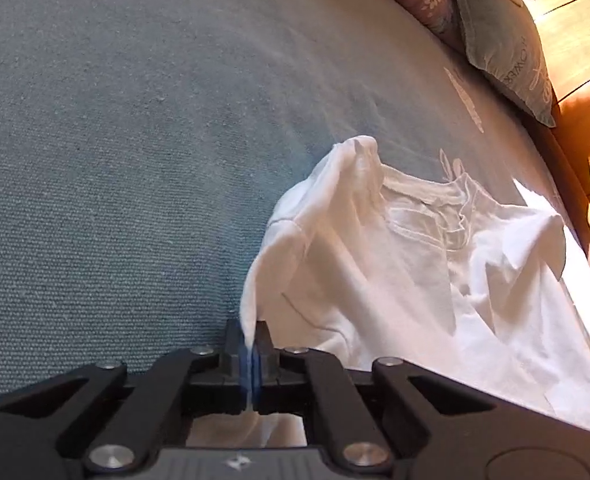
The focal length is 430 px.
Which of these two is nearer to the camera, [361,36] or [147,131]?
[147,131]

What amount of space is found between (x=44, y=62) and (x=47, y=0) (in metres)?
0.050

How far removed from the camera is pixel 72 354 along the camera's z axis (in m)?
0.114

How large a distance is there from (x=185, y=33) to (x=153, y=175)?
111mm

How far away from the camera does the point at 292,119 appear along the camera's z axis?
10.05 inches

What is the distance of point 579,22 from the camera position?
0.935m

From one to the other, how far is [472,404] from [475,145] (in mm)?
521

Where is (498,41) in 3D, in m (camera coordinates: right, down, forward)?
(0.435, -0.401, 0.756)

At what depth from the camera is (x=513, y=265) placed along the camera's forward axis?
1.179 ft

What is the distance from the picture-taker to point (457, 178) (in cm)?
41.7

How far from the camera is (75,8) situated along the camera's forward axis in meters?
0.176

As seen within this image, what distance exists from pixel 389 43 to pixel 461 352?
410mm

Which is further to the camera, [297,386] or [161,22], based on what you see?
[161,22]

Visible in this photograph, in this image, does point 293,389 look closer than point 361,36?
Yes

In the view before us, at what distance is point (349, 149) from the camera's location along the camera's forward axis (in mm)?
251

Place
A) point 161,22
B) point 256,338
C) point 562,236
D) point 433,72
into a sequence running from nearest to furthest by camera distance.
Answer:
1. point 256,338
2. point 161,22
3. point 562,236
4. point 433,72

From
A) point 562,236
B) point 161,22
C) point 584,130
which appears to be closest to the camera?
point 161,22

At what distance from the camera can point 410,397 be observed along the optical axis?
80 mm

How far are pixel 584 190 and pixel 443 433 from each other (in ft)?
3.677

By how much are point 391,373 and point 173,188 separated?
4.58 inches

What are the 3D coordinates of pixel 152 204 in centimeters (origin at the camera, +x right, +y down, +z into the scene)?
(-5.5, -1.4, 15.9)

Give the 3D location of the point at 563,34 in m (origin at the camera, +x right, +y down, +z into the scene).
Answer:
(0.802, -0.574, 0.964)

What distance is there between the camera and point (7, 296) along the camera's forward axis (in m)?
0.107
